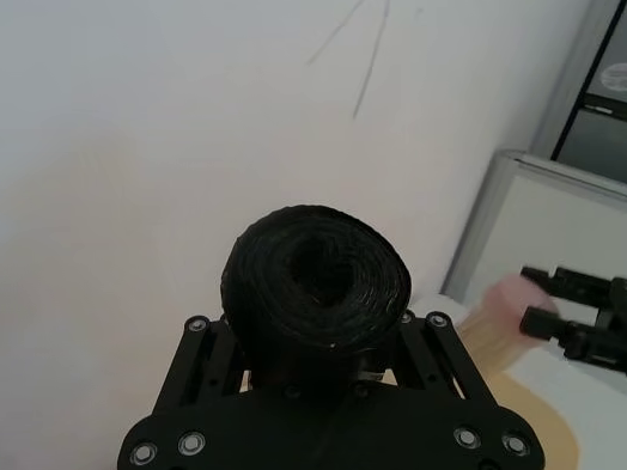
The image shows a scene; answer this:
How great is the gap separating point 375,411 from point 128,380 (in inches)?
9.00

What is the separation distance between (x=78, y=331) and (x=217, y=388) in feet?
0.482

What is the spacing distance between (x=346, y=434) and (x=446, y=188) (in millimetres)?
579

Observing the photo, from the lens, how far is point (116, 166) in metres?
0.223

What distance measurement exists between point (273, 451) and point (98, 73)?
168 mm

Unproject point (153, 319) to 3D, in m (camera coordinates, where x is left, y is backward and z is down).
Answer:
(0.101, -0.295, 0.054)

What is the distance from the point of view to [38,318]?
0.225m

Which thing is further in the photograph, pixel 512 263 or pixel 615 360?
pixel 512 263

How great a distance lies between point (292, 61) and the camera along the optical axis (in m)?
0.292

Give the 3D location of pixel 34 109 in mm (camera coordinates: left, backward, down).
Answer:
(111, -183, -50)

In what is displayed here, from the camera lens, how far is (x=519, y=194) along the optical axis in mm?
792

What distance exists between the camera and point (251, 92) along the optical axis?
0.275m

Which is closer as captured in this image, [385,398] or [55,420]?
[385,398]

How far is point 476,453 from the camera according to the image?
0.116 metres

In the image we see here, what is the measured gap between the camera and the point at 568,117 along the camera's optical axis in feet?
3.118

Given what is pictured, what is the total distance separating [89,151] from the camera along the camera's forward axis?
8.18 inches

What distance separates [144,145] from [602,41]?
0.944 meters

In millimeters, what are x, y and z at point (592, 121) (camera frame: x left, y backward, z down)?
(-542, -924, -221)

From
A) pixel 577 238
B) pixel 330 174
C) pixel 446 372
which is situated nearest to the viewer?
pixel 446 372

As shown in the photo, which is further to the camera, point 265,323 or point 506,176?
point 506,176

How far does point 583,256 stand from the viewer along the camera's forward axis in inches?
30.35

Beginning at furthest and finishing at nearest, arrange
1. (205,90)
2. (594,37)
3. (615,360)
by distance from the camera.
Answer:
(594,37), (615,360), (205,90)

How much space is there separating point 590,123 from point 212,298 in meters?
0.891
